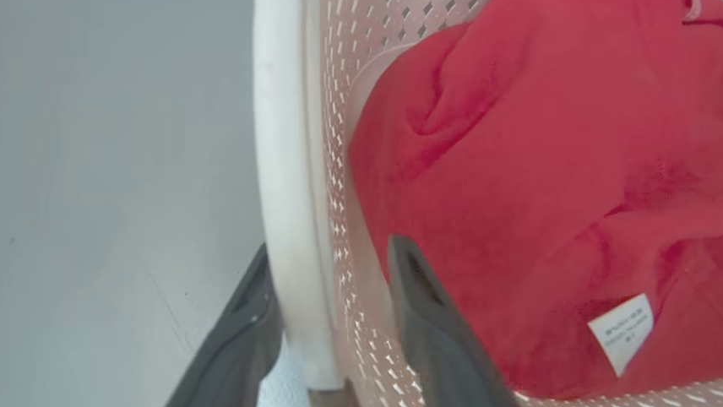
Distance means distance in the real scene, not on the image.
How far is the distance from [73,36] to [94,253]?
14.2 cm

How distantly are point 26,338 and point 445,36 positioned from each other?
0.283m

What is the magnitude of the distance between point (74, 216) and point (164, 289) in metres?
0.076

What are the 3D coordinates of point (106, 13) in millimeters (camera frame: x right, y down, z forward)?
(-165, -124, 263)

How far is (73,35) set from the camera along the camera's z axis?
0.260 meters

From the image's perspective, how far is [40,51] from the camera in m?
0.258

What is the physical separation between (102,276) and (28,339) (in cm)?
5.4

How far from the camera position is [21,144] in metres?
0.251

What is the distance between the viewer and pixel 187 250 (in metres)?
0.230

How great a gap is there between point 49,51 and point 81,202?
10.3 centimetres

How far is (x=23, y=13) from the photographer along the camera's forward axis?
0.258 m

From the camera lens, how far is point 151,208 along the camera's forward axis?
24.0 centimetres

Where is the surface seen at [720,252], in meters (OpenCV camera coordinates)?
(0.164, 0.023, 0.189)

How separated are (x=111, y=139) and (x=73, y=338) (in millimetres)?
121

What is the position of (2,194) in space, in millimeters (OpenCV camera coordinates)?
(-226, -6, 247)

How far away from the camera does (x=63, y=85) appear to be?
257 mm

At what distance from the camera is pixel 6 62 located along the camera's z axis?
0.838ft

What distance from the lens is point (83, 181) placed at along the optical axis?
0.816 ft
